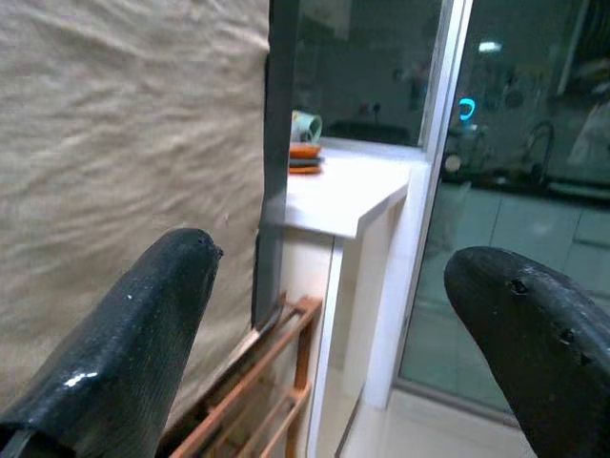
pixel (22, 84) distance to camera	18 centimeters
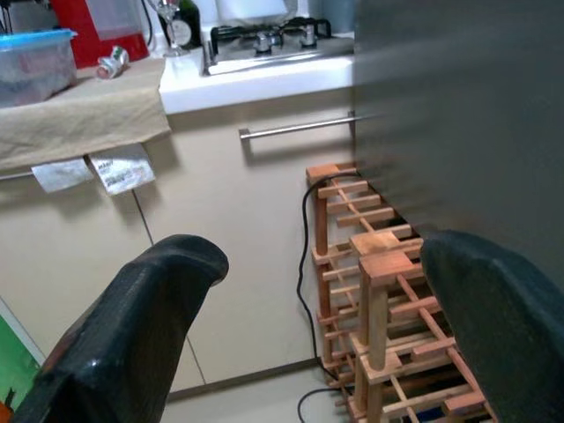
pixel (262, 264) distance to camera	73 centimeters
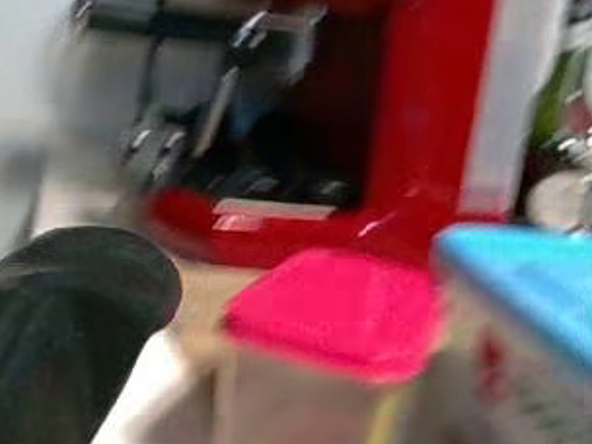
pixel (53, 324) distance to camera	7 centimeters
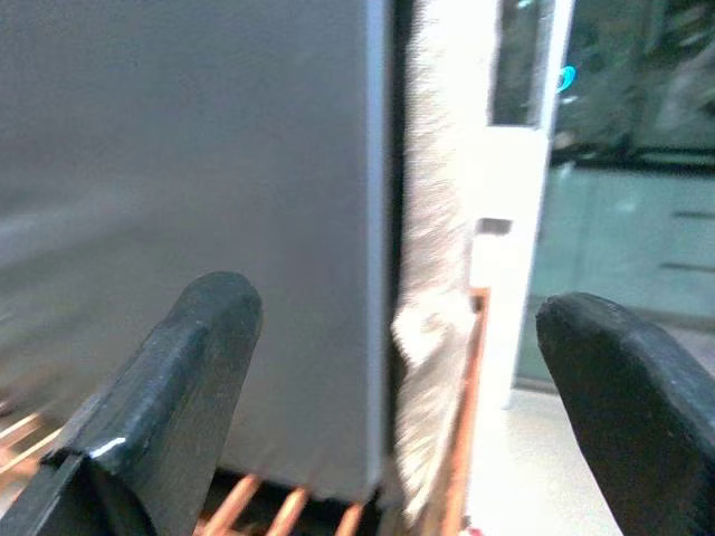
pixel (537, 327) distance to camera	10 centimeters
